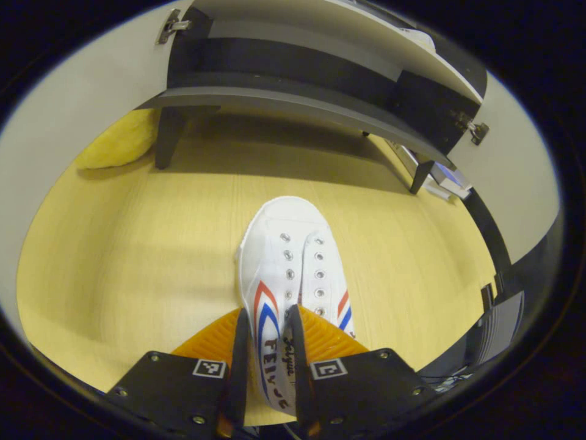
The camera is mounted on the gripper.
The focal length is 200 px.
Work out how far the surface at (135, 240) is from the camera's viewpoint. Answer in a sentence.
The camera sees the surface at (135, 240) at a depth of 15.4cm.
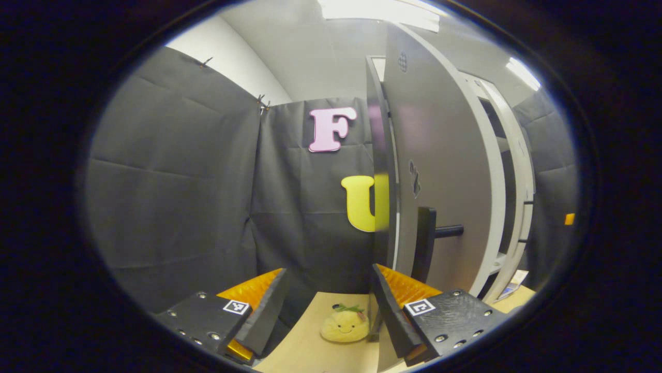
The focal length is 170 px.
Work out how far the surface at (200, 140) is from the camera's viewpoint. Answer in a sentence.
The camera sees the surface at (200, 140) at a depth of 52.4cm.
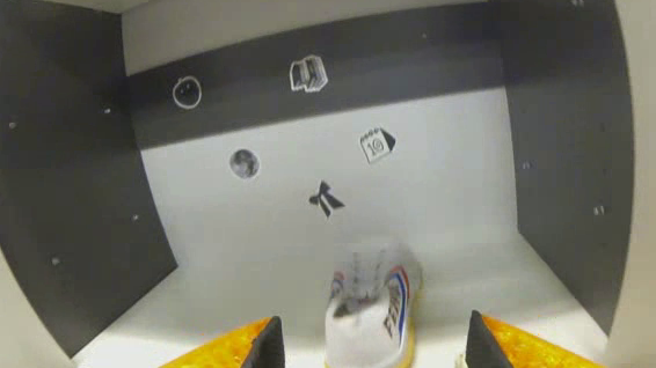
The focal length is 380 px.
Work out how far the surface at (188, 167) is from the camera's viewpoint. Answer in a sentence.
The camera sees the surface at (188, 167) at a depth of 47.9cm.
